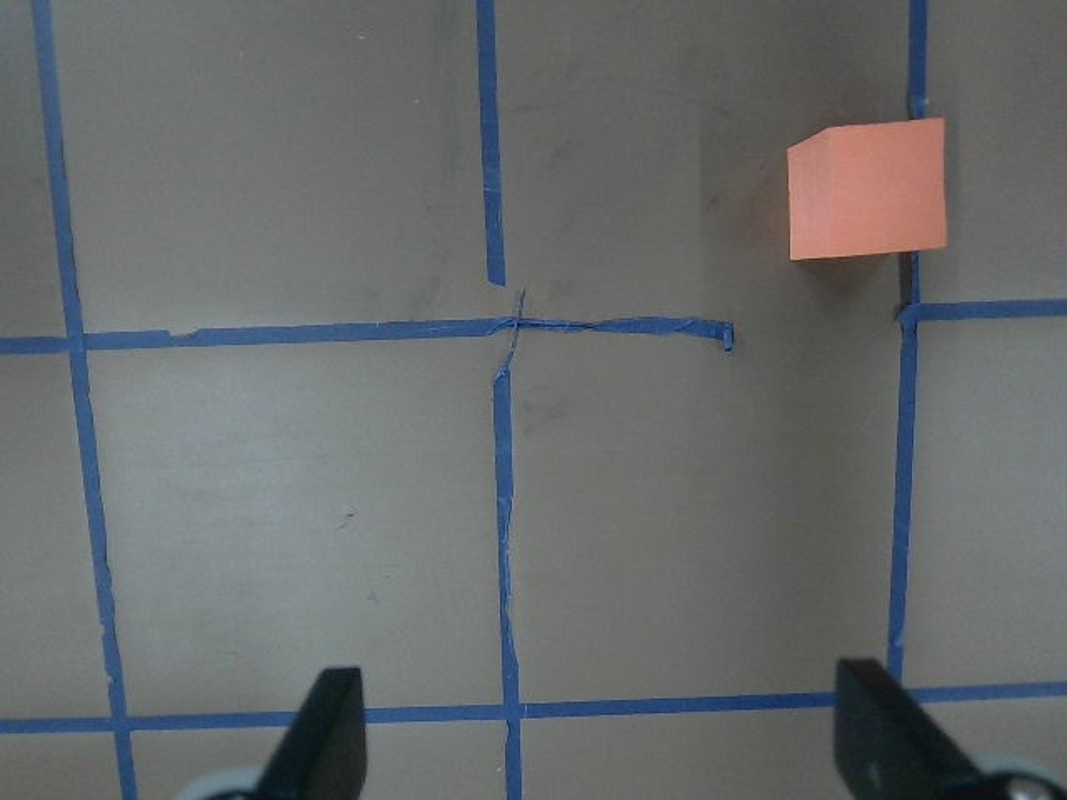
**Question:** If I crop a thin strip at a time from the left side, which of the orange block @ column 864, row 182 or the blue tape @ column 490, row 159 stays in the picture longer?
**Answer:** The orange block

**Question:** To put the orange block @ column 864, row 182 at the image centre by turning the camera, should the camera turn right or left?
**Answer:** Right

